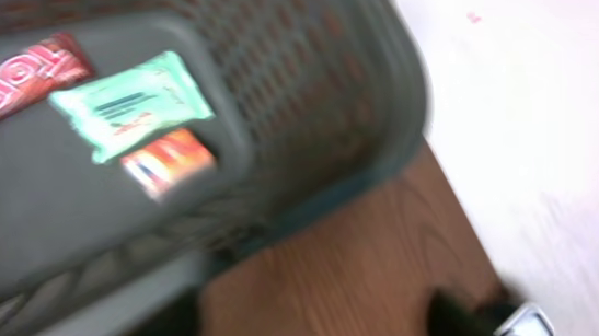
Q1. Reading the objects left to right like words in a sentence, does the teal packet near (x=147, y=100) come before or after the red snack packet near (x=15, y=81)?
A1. after

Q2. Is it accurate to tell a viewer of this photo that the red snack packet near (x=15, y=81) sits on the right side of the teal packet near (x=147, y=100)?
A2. no

